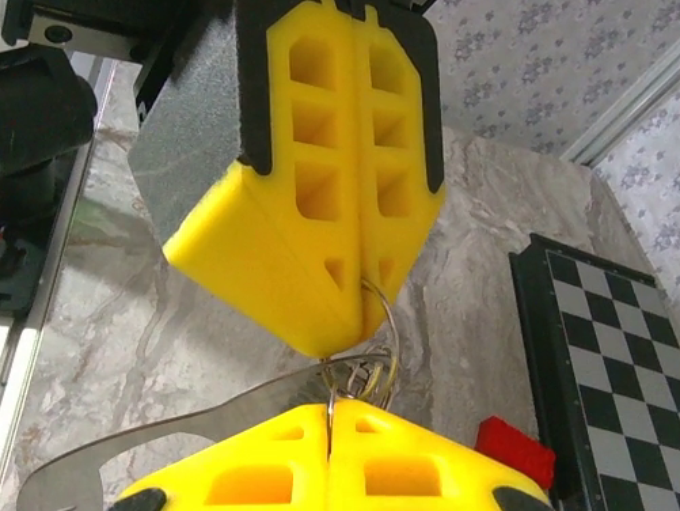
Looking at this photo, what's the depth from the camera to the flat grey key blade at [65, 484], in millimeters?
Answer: 325 mm
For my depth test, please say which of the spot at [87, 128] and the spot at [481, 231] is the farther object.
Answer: The spot at [481, 231]
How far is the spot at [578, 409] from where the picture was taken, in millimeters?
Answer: 483 mm
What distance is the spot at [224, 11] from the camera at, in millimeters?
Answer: 86 mm
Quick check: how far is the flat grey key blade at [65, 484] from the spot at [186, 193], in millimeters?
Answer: 307 mm
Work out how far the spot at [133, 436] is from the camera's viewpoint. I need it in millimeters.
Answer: 352 mm
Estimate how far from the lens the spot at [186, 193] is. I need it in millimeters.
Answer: 97 mm
